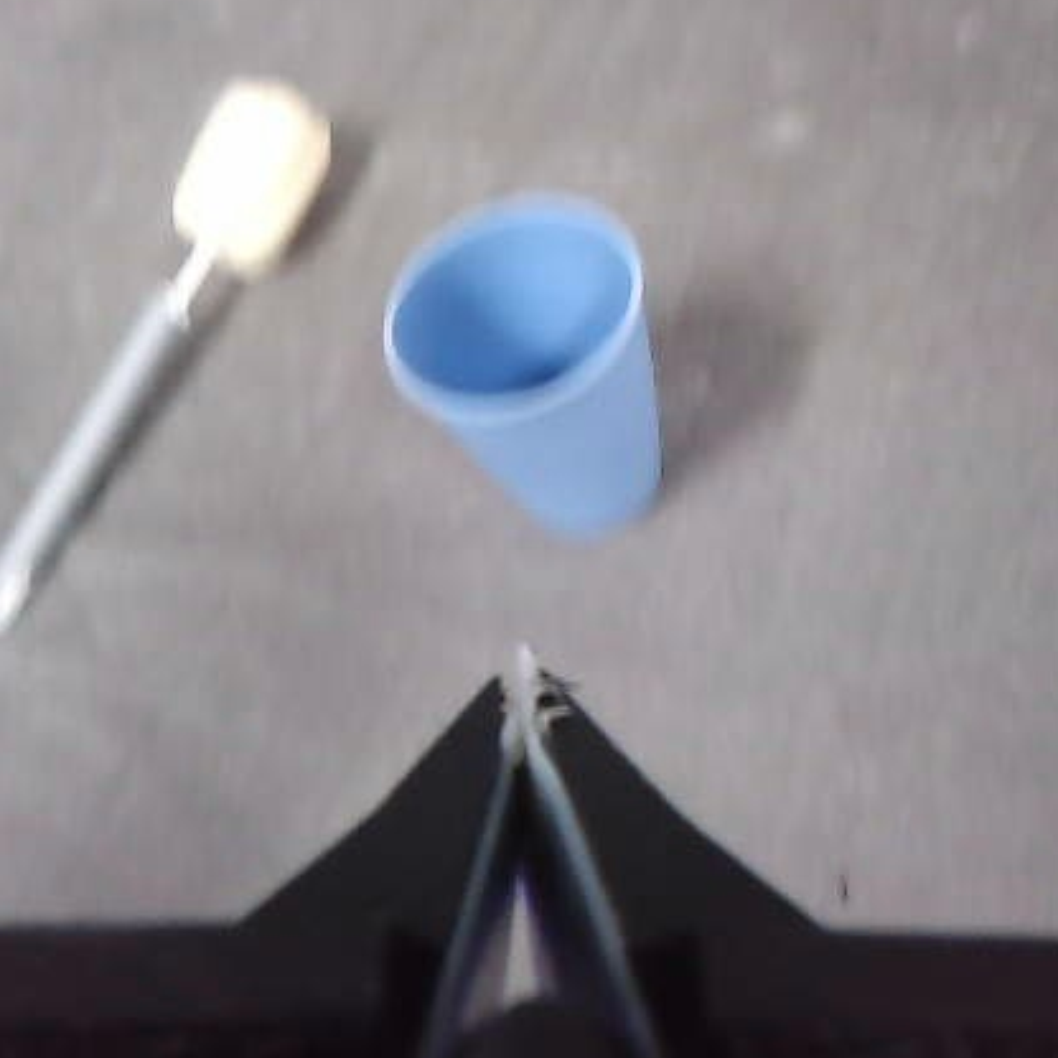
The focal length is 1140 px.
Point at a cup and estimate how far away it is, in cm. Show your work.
Position in the image: (535, 352)
Opposite edges: (500, 203), (539, 521)
Size in the image = √((539 − 500)² + (521 − 203)²) = 320 px
Actual size ≈ 11.0 cm
Distance = focal length × actual size / size in the image = 1140 × 11.0 / 320 = 39.2 cm
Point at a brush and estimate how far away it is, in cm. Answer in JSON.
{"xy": [151, 362], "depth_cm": 52.1}
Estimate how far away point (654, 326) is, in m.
0.46
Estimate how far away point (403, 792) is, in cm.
10.0
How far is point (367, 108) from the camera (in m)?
0.58
